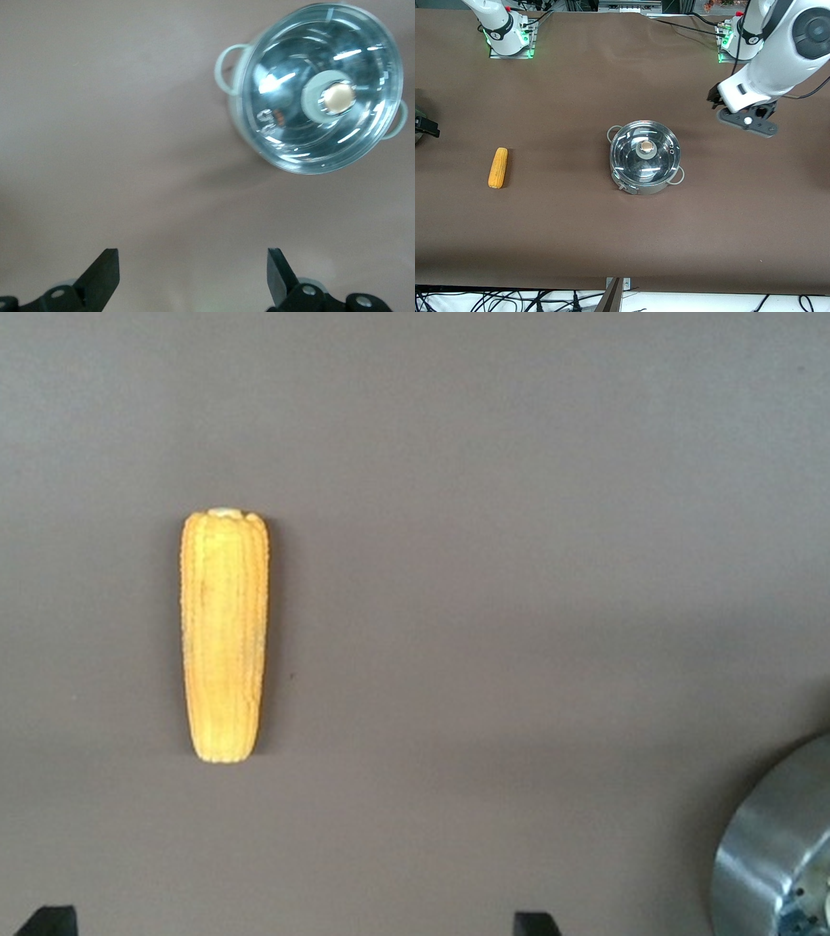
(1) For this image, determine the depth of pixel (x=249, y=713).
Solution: 0.447 meters
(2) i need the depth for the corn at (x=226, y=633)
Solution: 0.426 meters
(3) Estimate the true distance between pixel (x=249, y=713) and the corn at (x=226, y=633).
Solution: 0.053 meters
